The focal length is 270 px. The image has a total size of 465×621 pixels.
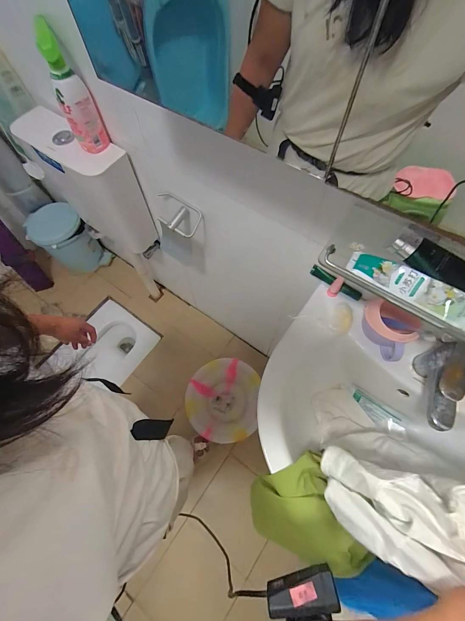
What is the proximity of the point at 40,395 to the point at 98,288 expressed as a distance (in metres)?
1.35

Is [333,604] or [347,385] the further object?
[347,385]

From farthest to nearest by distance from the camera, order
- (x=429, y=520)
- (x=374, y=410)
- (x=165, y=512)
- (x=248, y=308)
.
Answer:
(x=248, y=308), (x=374, y=410), (x=165, y=512), (x=429, y=520)

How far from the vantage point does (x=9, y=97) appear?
2.430ft

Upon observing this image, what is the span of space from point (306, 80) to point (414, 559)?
784 mm

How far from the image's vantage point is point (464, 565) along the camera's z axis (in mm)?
298

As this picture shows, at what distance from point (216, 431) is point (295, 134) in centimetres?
103.7

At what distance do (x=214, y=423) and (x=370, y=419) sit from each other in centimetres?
69.0

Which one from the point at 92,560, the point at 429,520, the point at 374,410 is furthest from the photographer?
the point at 374,410

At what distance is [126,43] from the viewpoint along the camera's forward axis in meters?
1.64

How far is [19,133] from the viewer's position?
720mm

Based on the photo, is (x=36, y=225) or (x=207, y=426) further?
(x=36, y=225)

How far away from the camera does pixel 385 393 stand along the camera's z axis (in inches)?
23.19

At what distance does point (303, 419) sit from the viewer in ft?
1.97

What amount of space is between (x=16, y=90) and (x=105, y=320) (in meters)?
0.97

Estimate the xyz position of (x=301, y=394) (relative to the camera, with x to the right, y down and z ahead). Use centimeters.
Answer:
(15.2, 18.6, 60.9)

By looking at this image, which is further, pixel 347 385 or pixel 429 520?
pixel 347 385

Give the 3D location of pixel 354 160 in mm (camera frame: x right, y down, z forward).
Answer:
(259, -320, 586)

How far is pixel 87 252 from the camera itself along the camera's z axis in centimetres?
138.3

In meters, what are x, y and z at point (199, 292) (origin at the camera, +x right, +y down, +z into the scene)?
(-0.159, -0.084, 1.310)

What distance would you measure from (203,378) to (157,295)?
0.49 metres

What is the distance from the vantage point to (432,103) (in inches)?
19.54

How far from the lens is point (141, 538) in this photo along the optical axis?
0.38 metres
